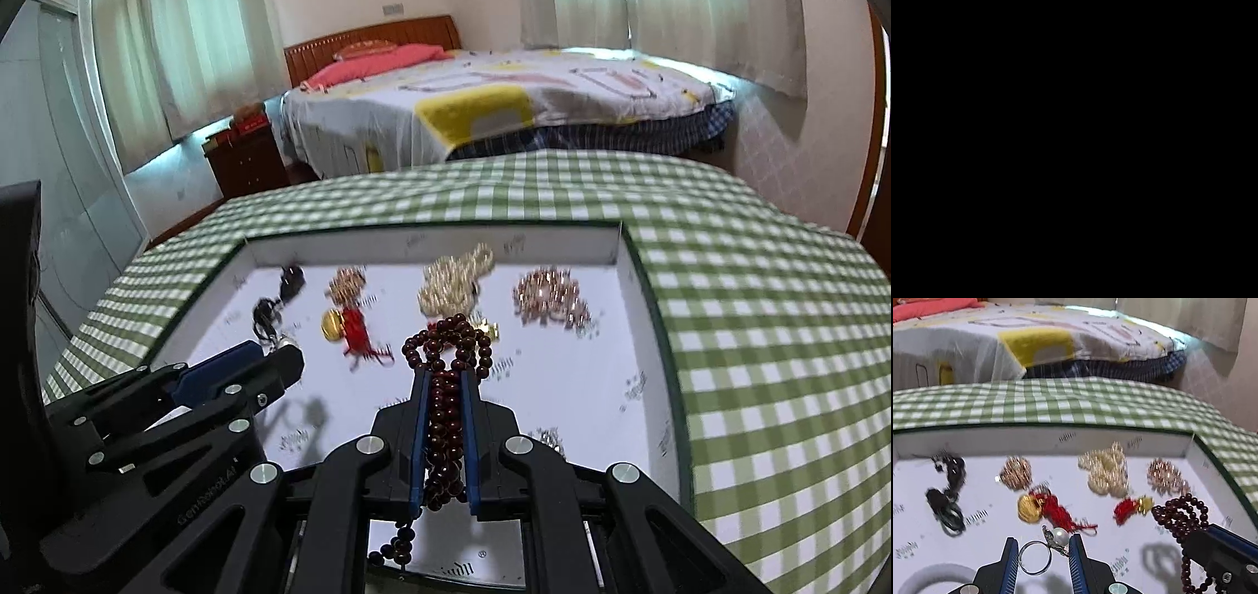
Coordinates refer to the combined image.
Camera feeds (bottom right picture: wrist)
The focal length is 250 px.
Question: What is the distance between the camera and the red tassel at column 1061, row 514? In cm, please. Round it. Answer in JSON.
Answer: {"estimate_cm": 17}

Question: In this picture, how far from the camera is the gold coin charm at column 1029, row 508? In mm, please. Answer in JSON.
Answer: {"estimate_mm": 170}

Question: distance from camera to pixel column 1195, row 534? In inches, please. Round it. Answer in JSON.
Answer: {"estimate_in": 5}

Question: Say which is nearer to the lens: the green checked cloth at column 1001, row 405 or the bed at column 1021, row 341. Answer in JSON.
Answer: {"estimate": "green checked cloth"}

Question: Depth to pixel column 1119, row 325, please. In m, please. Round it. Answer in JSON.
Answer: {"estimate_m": 1.16}

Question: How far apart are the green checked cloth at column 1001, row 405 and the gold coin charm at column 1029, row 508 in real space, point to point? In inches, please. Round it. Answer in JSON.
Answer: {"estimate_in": 7}

